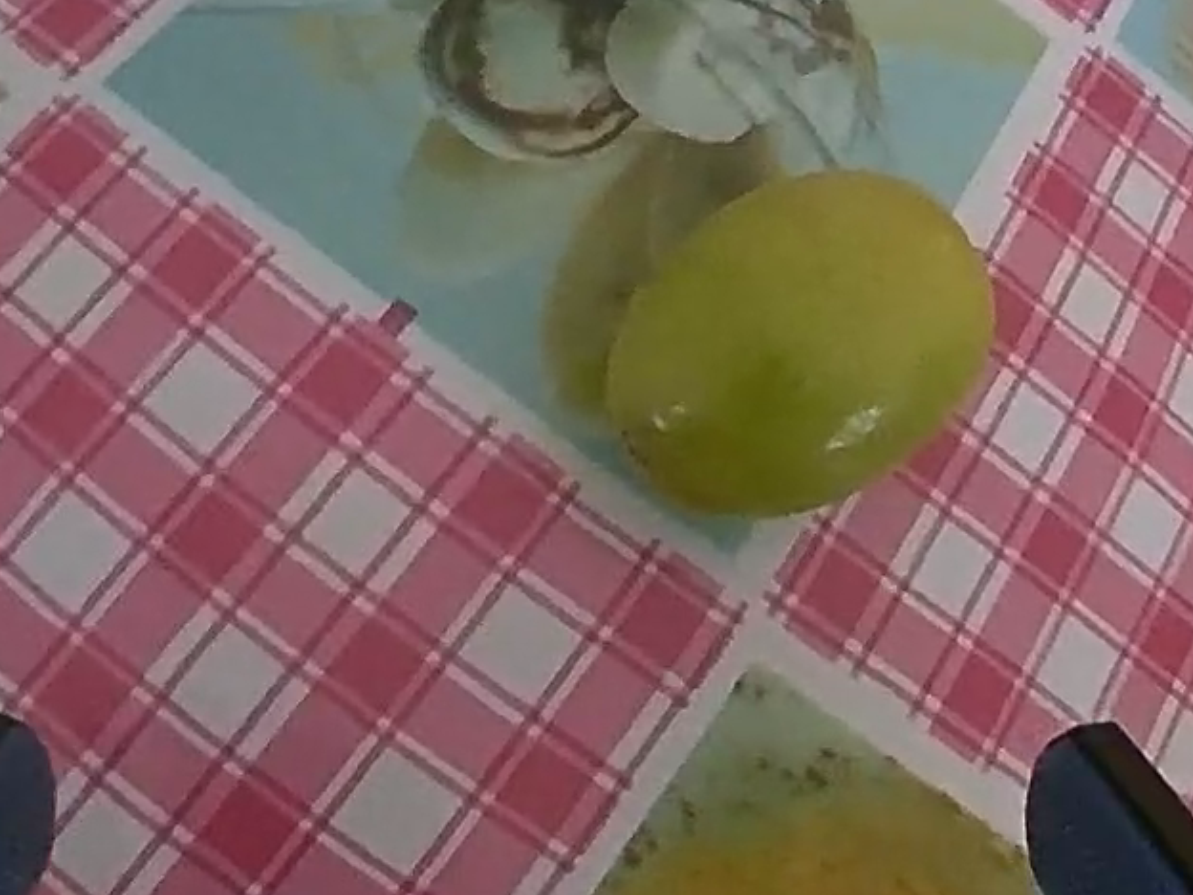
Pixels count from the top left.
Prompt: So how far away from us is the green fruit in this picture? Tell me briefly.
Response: 12.7 centimeters from the camera.

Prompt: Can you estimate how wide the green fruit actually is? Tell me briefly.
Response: Close to 4.8 centimeters.

